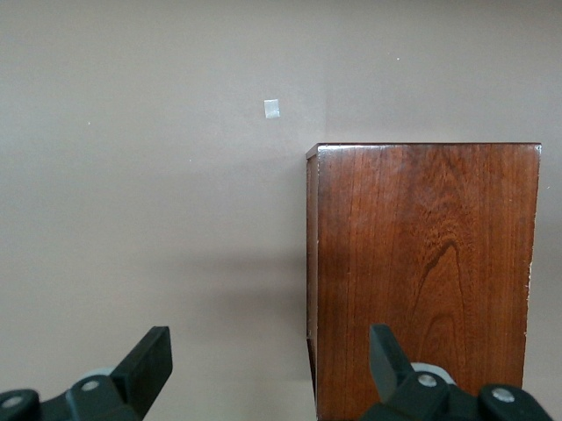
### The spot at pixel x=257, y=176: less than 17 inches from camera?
no

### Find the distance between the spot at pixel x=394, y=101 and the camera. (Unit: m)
I'd say 0.574 meters.

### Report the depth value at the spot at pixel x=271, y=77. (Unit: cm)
56.6 centimeters, roughly.

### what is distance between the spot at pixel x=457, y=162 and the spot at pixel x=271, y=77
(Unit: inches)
Roughly 13.0 inches in a straight line.

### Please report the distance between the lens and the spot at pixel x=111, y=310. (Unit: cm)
Depth: 61.3 centimeters.

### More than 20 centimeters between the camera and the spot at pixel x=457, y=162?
yes

